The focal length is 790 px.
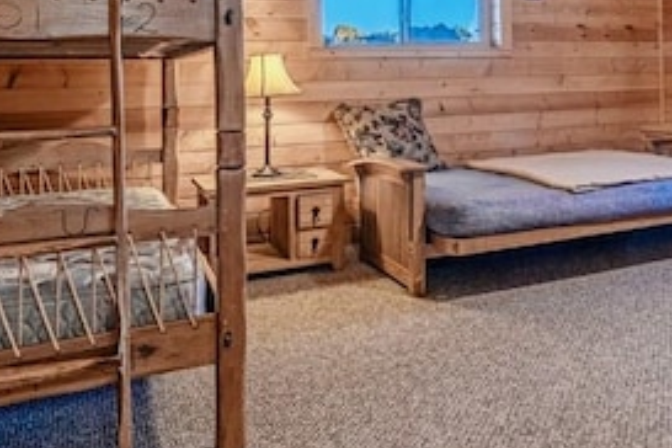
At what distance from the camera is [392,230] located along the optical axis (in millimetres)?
4290

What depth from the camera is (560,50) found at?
18.4ft

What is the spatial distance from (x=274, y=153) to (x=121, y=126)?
3.00 m

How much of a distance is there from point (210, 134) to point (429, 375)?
8.06 ft

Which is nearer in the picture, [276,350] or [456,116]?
[276,350]

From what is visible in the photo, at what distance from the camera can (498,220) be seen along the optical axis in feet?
12.8

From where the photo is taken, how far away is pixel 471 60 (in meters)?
5.38

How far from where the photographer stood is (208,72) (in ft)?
16.0

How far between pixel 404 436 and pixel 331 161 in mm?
2890

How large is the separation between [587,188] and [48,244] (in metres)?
2.79

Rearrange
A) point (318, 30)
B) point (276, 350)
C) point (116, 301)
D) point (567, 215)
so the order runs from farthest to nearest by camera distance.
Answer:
point (318, 30)
point (567, 215)
point (276, 350)
point (116, 301)

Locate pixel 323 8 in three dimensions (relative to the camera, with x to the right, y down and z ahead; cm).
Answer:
(-7, -139, 509)

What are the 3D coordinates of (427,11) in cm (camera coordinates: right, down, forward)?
(63, -148, 536)

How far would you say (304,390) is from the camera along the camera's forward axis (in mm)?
2976

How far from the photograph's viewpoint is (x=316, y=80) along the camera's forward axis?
510 cm

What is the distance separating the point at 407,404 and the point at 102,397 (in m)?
1.06

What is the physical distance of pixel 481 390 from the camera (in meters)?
2.81

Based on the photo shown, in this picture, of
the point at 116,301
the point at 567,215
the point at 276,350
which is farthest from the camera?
the point at 567,215

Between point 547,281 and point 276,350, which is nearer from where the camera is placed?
point 276,350

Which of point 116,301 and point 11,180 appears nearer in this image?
point 116,301

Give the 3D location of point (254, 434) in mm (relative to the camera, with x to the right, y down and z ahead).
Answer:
(-220, 629, 2660)

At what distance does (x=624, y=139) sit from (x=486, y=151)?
1264mm

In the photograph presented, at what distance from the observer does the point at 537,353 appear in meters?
3.10
